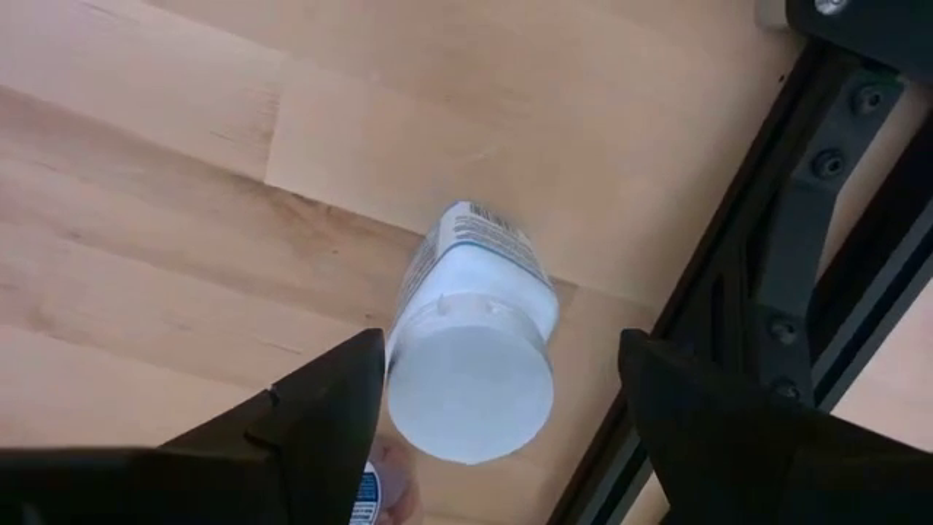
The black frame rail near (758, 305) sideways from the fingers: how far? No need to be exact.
Right: 3 inches.
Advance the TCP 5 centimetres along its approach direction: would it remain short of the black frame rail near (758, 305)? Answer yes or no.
No.
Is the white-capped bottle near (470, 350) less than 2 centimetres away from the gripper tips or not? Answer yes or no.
Yes.
